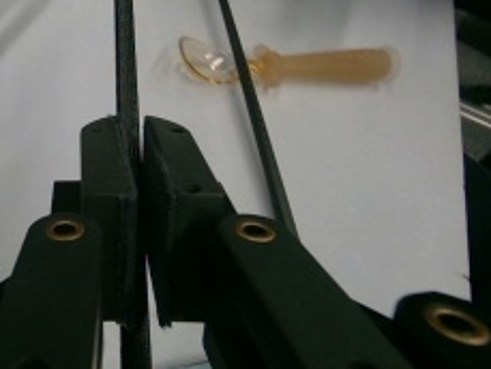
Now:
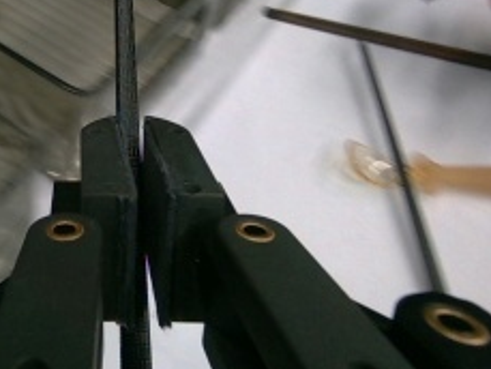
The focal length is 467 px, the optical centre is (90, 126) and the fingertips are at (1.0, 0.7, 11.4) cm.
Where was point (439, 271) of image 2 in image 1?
[278, 167]
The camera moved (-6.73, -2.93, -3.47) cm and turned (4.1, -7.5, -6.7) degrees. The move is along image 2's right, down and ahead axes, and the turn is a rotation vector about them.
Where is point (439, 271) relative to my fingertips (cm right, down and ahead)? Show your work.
Match in image 1: (278, 167)
Lens distortion: small
Without the rotation = (278, 167) rotated by (-4.1, 7.5, 6.7) degrees = (347, 232)
Parallax in x = 347 − 439 = -92 px
Pixels from centre = 347 − 90 = 257 px
Depth = (focal length × move right − pixels from centre × move ahead) / parallax = (467 × (-6.73) − 257 × (-3.47)) / (-92) = (-3142.91 − (-891.79)) / (-92) = -2251.12 / (-92) = 24.5 cm
Right of the camera ≈ 18.6 cm
Down from the camera ≈ 7.7 cm
Offset = (right, down, depth) − fingertips = (18.6, 7.7, 24.5) − (1.0, 0.7, 11.4) = (17.6, 7.0, 13.1) cm
Would the fingertips close on that exact spot? no
